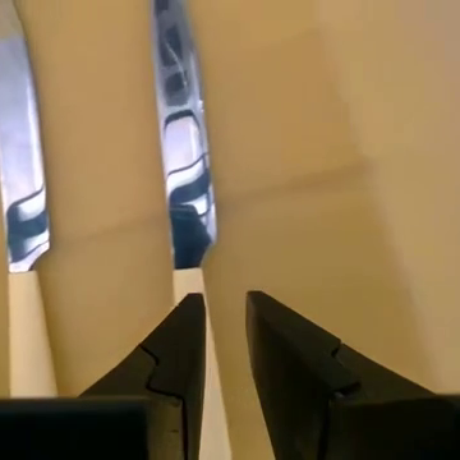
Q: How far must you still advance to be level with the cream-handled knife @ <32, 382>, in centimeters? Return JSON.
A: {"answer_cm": 2.8}
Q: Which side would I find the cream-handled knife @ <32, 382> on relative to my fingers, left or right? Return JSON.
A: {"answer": "left"}
